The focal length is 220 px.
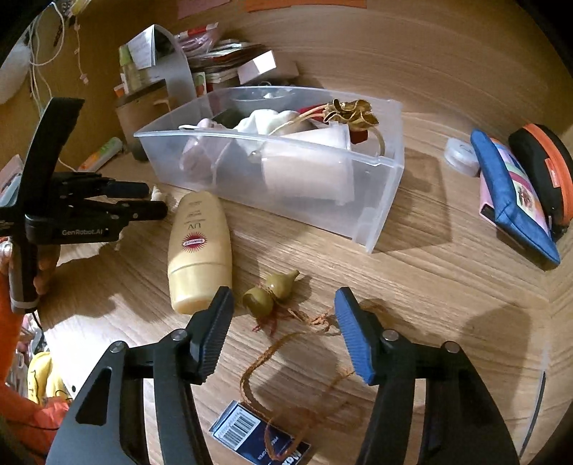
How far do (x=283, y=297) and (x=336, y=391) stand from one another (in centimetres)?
6.7

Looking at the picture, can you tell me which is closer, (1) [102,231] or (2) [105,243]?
(1) [102,231]

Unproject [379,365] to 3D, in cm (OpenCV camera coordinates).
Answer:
(3.1, 4.1, 5.7)

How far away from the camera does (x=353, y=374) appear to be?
106mm

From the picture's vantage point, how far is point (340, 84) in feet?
0.942

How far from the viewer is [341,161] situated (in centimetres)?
11.8

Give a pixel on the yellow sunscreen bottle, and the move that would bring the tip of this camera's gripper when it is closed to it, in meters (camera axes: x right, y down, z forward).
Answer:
(199, 250), offset (-0.056, -0.028, 0.008)

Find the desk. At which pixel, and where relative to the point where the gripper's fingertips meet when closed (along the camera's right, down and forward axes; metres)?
[429,279], offset (0.112, -0.005, 0.011)

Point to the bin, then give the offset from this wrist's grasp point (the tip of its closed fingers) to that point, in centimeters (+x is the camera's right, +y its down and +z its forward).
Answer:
(379,200), offset (5.8, -6.0, -0.4)

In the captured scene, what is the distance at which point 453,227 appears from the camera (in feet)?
0.562

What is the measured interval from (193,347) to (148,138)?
211 mm

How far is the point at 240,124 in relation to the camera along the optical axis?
0.192 meters

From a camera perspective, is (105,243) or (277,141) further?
(105,243)

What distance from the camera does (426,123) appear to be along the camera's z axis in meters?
0.259

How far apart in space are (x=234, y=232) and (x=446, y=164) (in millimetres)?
307

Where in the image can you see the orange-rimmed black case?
(544, 171)

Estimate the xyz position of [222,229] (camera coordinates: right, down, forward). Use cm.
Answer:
(-4.4, -0.6, 15.9)

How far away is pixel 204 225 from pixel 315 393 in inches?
5.21

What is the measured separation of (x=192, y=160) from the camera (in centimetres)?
18.1

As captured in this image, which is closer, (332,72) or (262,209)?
(262,209)

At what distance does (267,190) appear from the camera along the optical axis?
171 millimetres
